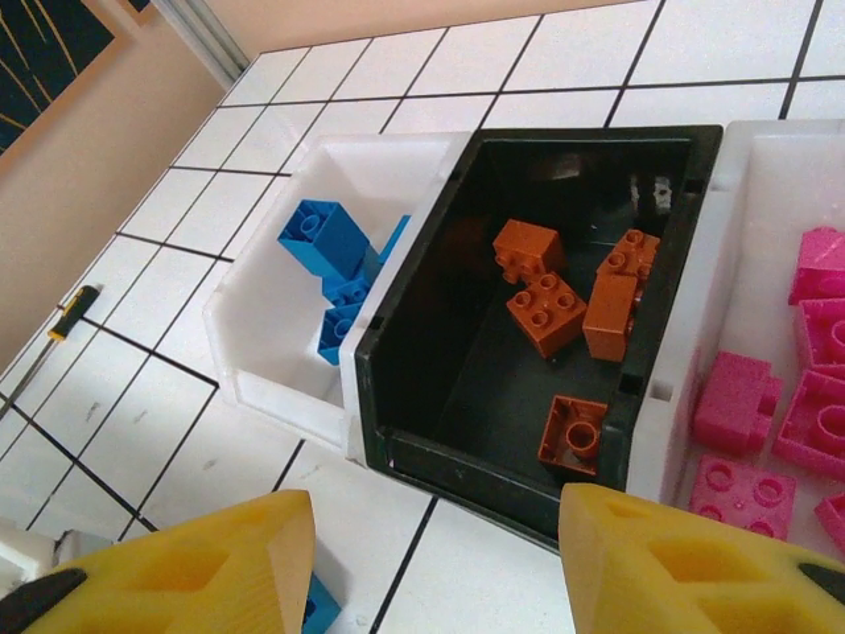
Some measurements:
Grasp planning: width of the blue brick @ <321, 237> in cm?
5.0 cm
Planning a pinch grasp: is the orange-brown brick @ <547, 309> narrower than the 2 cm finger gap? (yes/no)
no
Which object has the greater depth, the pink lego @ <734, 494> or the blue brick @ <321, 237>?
the blue brick
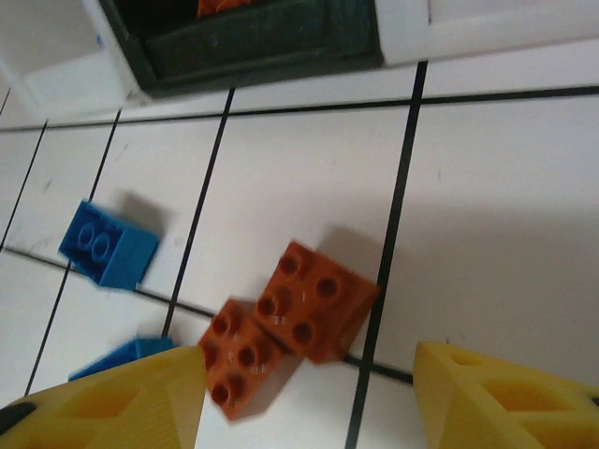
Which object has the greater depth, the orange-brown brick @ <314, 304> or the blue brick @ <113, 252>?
the blue brick
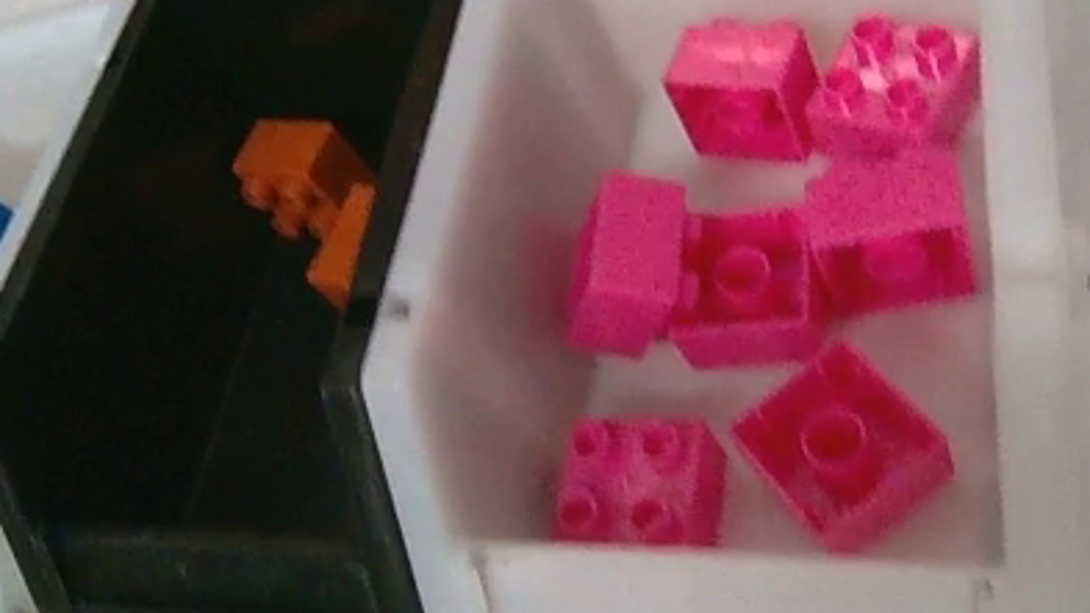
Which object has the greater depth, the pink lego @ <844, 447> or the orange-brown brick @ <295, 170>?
the orange-brown brick
